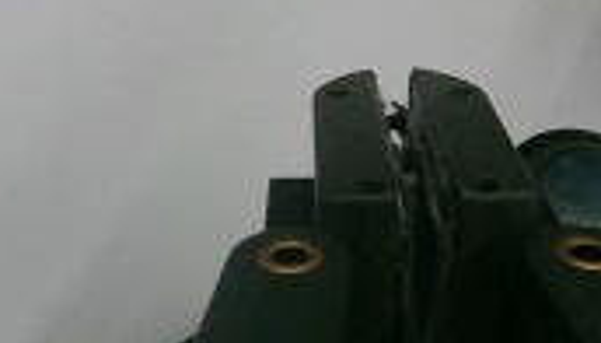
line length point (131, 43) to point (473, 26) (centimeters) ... 11.2
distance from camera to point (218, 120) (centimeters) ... 21.7
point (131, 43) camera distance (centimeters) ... 22.5
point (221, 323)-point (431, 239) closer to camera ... point (221, 323)
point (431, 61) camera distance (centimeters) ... 24.2
